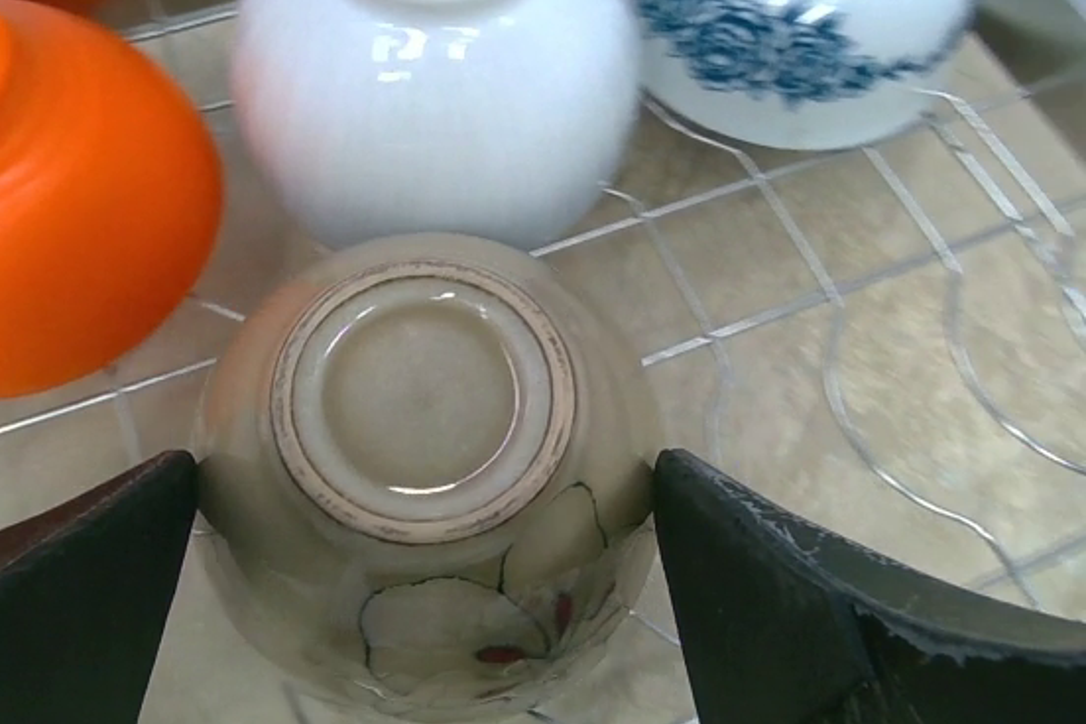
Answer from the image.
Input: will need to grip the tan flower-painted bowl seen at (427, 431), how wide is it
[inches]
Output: 3.2 inches
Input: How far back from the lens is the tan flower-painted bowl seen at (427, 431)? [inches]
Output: 5.1 inches
